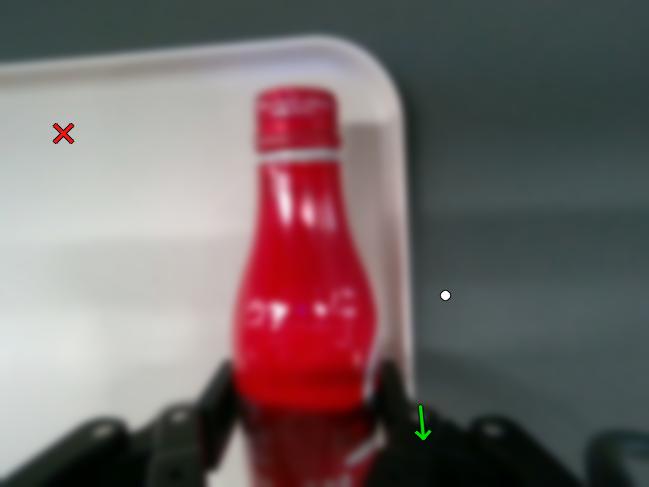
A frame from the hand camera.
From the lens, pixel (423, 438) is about nine centimetres away.
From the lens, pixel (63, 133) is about eighteen centimetres away.
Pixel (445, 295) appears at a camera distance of seventeen centimetres.
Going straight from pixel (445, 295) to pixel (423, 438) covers nine centimetres.
